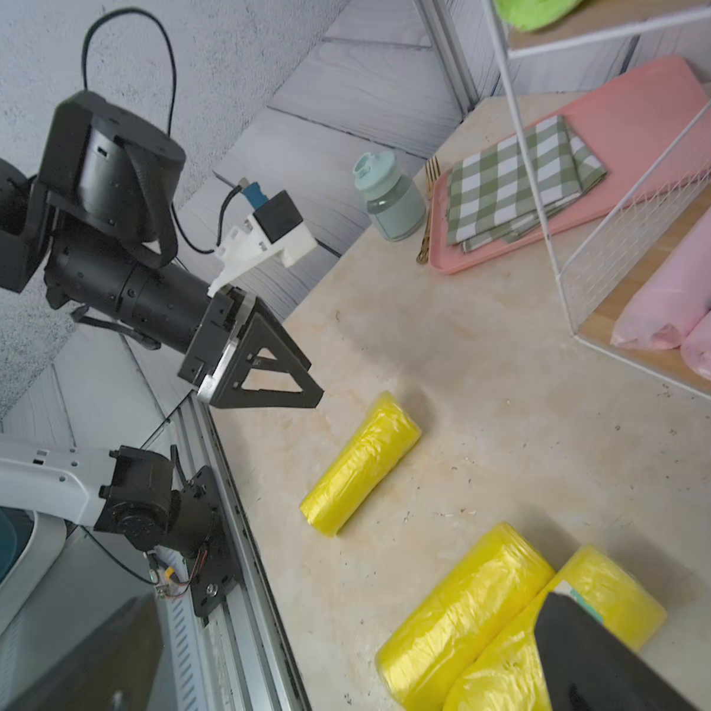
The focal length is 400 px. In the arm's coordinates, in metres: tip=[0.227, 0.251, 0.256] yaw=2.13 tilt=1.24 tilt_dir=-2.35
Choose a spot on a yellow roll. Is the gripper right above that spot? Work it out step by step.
Yellow roll: at (388, 433)
Going straight down, the gripper lands at: (568, 691)
Error right in the image ≈ -0.094 m
Error up in the image ≈ 0.187 m
Image right, in the arm's axes = (cos(yaw), sin(yaw)) = (cos(2.13), sin(2.13)) = (-0.531, 0.848)
Image up, in the arm's axes = (-sin(yaw), cos(yaw)) = (-0.848, -0.531)
Move = error right · image right + error up · image up = -0.094 · (-0.531, 0.848) + 0.187 · (-0.848, -0.531) = (-0.109, -0.179) m
Goal = tip + move = (0.227, 0.251) + (-0.109, -0.179) = (0.118, 0.072) m
Distance to move = √((-0.109)² + (-0.179)²) = 0.210 m
Lined up (within 0.02 m)? 0.210 ≥ 0.02, so no
